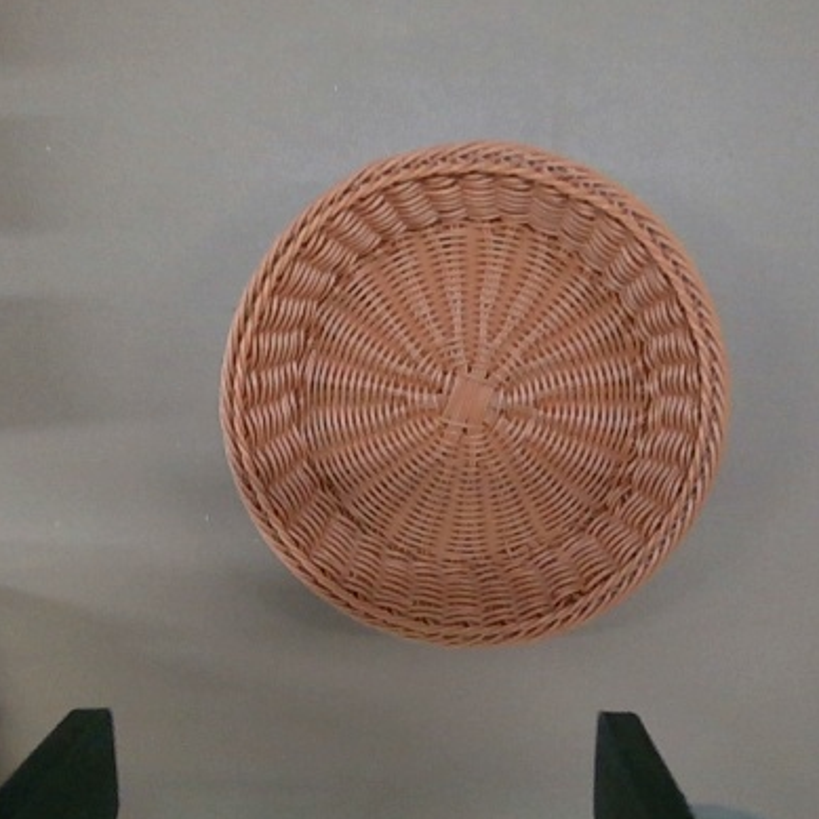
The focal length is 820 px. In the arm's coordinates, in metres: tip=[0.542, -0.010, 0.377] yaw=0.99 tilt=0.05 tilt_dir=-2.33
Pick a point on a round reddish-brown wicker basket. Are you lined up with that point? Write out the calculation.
Round reddish-brown wicker basket: pixel (474, 377)
Spot straight below the gripper: (430, 454)
Gap right in the image ≈ 0.028 m
Gap up in the image ≈ 0.048 m
Image right, in the arm's axes = (cos(yaw), sin(yaw)) = (cos(0.99), sin(0.99)) = (0.549, 0.836)
Image up, in the arm's axes = (-sin(yaw), cos(yaw)) = (-0.836, 0.549)
Move = gap right × image right + gap up × image up = 0.028 × (0.549, 0.836) + 0.048 × (-0.836, 0.549) = (-0.025, 0.050) m
Target = tip + move = (0.542, -0.010) + (-0.025, 0.050) = (0.517, 0.040) m
Distance to move = √((-0.025)² + 0.050²) = 0.056 m
Lined up (within 0.02 m)? 0.056 ≥ 0.02, so no
